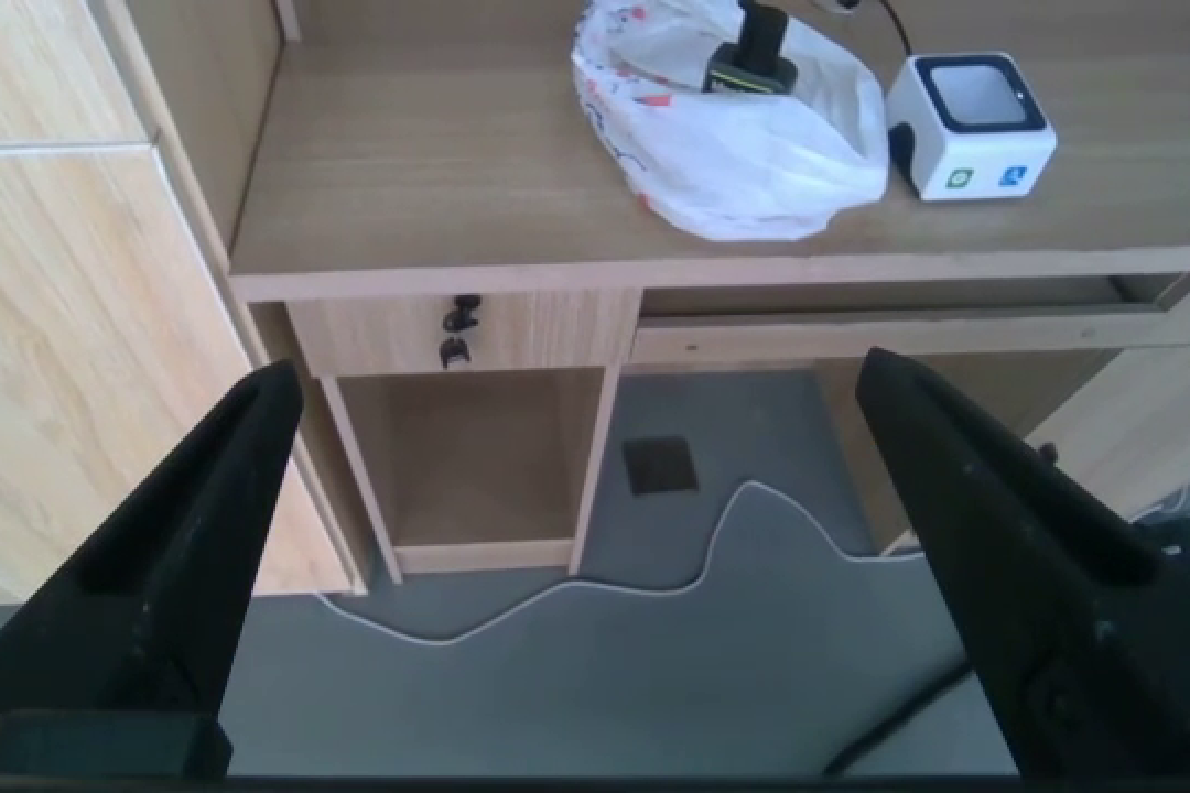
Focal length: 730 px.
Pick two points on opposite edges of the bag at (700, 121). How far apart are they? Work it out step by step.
Physical size ≈ 24.3 cm
Edges: (589, 121), (882, 121)
Apparent size = 882 − 589 = 293 px
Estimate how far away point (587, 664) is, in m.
1.06
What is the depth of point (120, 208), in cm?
48.8
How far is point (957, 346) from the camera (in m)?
0.70
